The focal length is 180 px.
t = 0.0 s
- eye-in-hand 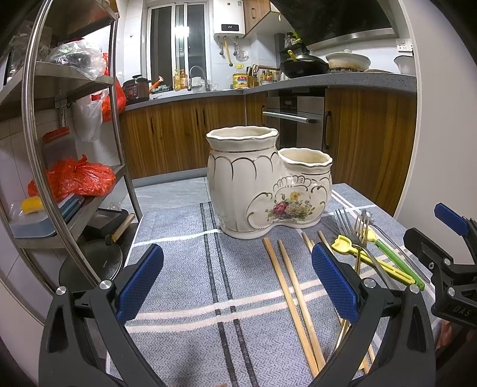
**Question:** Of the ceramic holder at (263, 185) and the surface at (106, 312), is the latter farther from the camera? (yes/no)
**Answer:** No.

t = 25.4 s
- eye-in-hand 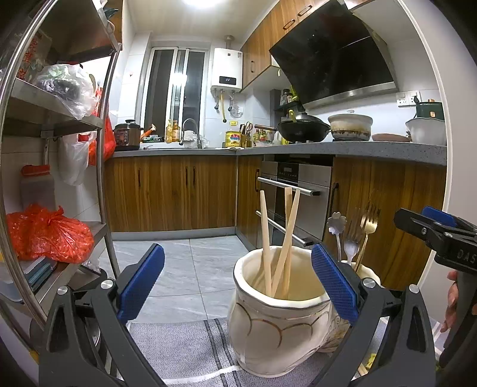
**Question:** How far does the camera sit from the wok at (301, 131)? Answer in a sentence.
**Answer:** Seen from the camera, the wok at (301, 131) lies at a depth of 1.024 meters.

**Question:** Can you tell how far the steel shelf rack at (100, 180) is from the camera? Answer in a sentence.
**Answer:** From the lens, the steel shelf rack at (100, 180) is about 0.586 meters away.

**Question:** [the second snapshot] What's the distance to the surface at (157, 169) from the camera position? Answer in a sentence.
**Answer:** Looking through the camera, the surface at (157, 169) is about 1.360 meters away.

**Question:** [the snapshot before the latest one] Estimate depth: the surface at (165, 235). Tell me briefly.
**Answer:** The surface at (165, 235) sits 0.244 meters from the camera.

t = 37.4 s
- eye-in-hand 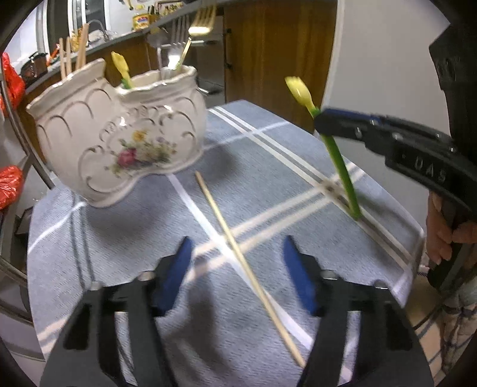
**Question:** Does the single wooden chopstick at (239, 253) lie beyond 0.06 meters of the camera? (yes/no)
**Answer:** Yes.

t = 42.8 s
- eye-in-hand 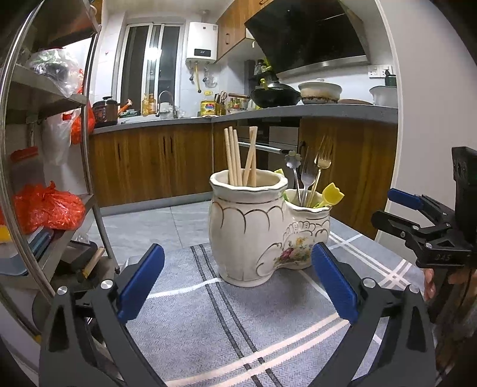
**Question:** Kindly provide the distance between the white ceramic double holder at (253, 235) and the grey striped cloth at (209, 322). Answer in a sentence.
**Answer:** The white ceramic double holder at (253, 235) and the grey striped cloth at (209, 322) are 0.106 meters apart.

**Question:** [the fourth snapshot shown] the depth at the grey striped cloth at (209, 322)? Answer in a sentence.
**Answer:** The distance from the camera to the grey striped cloth at (209, 322) is 0.159 meters.

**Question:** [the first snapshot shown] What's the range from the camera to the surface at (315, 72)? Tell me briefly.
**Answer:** The surface at (315, 72) sits 0.874 meters from the camera.

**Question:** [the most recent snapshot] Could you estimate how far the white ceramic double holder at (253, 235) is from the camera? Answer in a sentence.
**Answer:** The distance between the lens and the white ceramic double holder at (253, 235) is 0.174 meters.

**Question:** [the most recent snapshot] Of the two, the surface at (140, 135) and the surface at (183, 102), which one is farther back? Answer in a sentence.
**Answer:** Of the surface at (140, 135) and the surface at (183, 102), the one farther from the camera is the surface at (183, 102).

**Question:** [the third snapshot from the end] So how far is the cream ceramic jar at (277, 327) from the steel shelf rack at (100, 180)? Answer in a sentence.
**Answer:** From the cream ceramic jar at (277, 327) to the steel shelf rack at (100, 180) it is 0.766 meters.

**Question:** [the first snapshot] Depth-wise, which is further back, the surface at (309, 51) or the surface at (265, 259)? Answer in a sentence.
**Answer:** Between the surface at (265, 259) and the surface at (309, 51), the one that lies farther from the camera is the surface at (309, 51).

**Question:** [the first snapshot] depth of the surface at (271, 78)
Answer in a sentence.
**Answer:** The surface at (271, 78) lies at roughly 1.567 meters from the camera.

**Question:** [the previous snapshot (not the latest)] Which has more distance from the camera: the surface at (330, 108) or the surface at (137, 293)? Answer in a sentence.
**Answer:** In terms of distance to the camera, between the surface at (137, 293) and the surface at (330, 108) the larger belongs to the surface at (330, 108).

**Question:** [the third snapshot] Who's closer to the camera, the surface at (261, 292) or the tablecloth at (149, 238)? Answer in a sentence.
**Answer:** Comparing the surface at (261, 292) and the tablecloth at (149, 238), the smaller distance from the camera belongs to the surface at (261, 292).

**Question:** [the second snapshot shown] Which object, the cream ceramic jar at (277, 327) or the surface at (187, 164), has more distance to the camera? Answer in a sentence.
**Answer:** Of the cream ceramic jar at (277, 327) and the surface at (187, 164), the more remote from the camera is the surface at (187, 164).

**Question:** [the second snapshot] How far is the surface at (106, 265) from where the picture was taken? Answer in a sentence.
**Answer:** Relative to the camera, the surface at (106, 265) sits at a depth of 1.005 meters.

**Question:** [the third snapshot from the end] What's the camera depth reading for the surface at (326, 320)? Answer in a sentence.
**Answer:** Looking through the camera, the surface at (326, 320) is about 0.104 meters away.

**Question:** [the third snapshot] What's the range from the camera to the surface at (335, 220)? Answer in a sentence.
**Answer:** The distance between the lens and the surface at (335, 220) is 0.147 meters.

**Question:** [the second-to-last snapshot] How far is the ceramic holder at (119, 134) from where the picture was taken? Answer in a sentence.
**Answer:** The ceramic holder at (119, 134) has a depth from the camera of 0.122 meters.

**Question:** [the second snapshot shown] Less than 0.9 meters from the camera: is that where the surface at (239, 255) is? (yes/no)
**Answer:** No.

